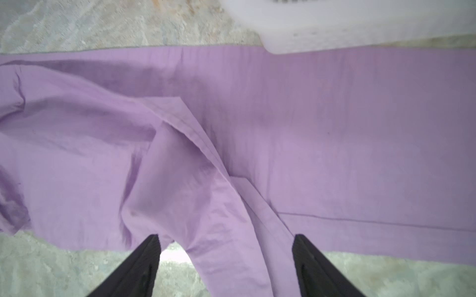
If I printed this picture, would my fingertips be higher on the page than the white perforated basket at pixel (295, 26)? No.
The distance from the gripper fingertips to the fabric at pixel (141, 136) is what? Approximately 157 mm.
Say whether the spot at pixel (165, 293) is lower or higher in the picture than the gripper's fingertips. Lower.
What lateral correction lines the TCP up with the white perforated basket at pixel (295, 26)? 32 mm to the right.
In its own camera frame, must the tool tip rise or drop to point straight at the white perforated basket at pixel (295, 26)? Up.
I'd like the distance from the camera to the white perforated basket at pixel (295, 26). Approximately 83 mm.
